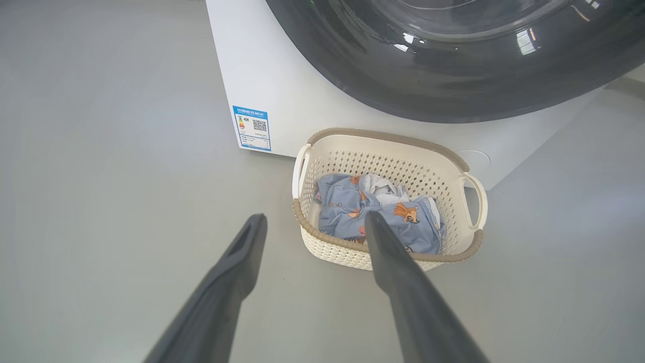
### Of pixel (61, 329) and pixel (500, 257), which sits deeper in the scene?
pixel (500, 257)

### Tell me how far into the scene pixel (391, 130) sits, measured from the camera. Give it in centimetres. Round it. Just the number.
44

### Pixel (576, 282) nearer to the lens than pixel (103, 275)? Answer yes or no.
no

